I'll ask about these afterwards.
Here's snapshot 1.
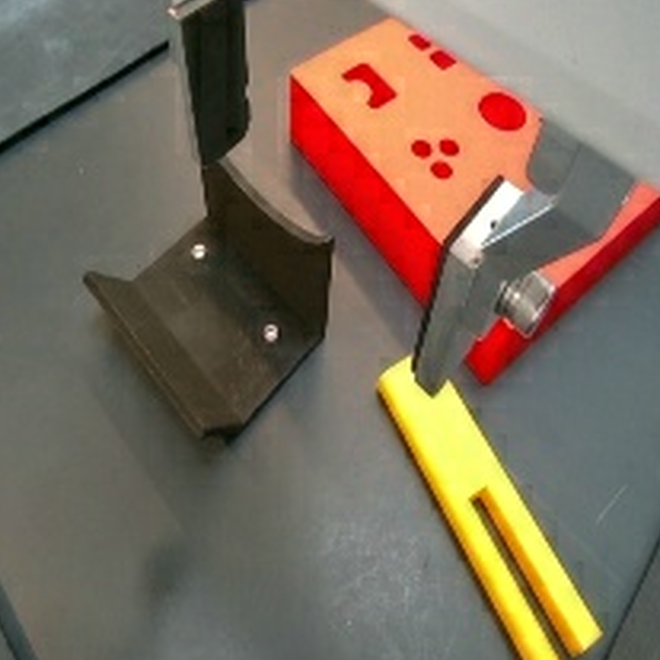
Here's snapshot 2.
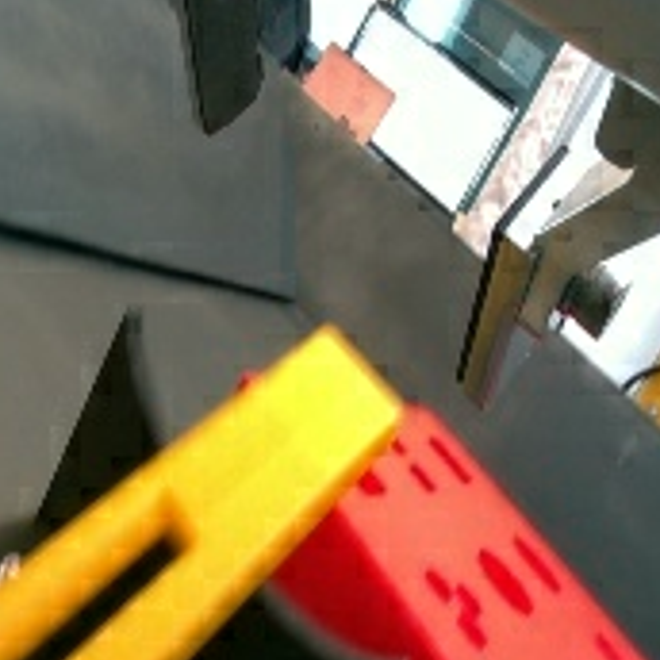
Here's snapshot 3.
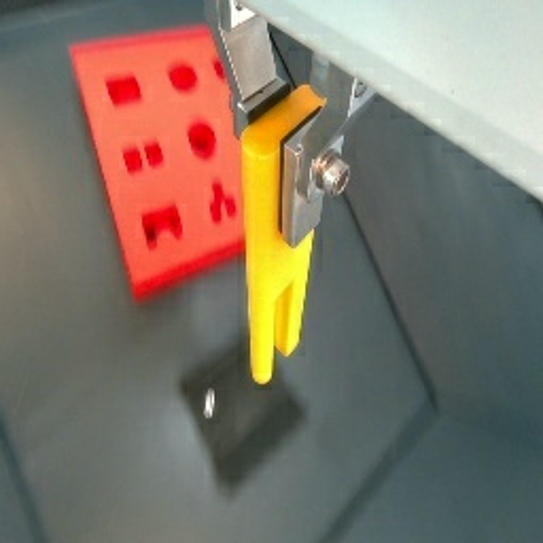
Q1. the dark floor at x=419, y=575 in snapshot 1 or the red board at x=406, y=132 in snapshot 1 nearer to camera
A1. The dark floor.

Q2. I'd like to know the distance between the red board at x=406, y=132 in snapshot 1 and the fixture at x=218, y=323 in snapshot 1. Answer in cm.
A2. ~17 centimeters.

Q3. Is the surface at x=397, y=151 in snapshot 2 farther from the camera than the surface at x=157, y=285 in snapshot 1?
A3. Yes.

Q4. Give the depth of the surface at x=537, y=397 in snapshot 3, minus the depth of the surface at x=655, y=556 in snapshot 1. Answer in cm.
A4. 17 centimeters.

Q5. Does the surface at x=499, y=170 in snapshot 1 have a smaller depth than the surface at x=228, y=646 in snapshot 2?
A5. No.

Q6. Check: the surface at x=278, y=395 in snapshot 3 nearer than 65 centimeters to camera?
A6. Yes.

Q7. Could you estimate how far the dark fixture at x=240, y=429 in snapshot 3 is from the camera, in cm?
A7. ~40 centimeters.

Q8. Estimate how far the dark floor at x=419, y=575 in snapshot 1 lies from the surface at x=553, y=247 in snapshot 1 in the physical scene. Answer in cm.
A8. ~21 centimeters.

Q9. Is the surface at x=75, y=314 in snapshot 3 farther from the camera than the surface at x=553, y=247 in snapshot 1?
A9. Yes.

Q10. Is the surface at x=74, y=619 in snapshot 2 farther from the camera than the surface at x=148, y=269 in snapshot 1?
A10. No.

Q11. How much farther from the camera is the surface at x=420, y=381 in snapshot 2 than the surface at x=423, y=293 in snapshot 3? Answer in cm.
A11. 9 centimeters.

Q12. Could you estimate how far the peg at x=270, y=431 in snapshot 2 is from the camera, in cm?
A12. ~18 centimeters.

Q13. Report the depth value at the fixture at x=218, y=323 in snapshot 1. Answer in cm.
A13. ~34 centimeters.

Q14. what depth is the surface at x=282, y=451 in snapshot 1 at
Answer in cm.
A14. ~31 centimeters.

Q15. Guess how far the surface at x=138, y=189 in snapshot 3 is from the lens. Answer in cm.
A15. ~38 centimeters.

